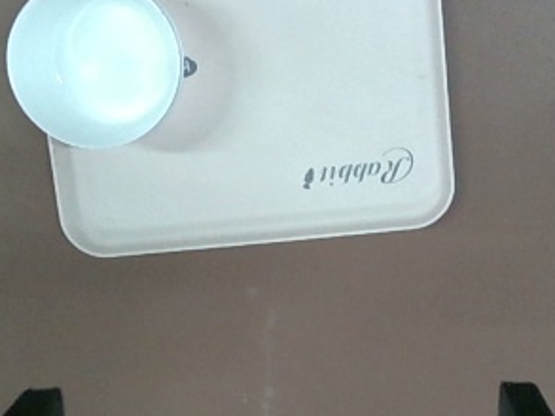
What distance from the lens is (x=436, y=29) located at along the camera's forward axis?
536mm

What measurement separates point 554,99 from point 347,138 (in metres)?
0.162

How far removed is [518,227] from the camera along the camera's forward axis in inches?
22.53

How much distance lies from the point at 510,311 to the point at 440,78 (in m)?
0.197

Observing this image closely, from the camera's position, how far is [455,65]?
1.785ft

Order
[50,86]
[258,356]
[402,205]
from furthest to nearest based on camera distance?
[258,356]
[402,205]
[50,86]

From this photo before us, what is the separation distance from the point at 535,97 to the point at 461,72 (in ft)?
0.199

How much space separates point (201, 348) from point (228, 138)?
0.173 metres

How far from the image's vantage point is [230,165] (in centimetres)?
57.2

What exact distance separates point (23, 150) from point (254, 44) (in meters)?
0.198

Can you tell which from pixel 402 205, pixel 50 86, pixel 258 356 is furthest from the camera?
pixel 258 356

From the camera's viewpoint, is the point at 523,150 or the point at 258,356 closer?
the point at 523,150

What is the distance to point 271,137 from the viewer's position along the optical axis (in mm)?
565

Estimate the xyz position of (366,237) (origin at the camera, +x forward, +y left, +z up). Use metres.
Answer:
(0.581, -0.071, -0.022)

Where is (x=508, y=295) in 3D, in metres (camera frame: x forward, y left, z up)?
(0.586, -0.185, -0.070)

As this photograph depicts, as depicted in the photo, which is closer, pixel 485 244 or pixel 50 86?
pixel 50 86

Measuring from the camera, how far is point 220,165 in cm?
57.3

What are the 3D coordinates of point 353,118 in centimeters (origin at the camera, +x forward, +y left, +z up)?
(55.7, -5.9, 6.9)

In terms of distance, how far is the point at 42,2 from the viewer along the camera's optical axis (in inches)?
19.67

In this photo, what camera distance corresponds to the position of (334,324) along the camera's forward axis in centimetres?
60.0

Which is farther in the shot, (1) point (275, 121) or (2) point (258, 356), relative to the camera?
(2) point (258, 356)

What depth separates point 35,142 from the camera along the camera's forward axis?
579 mm

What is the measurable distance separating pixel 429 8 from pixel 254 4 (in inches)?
5.16
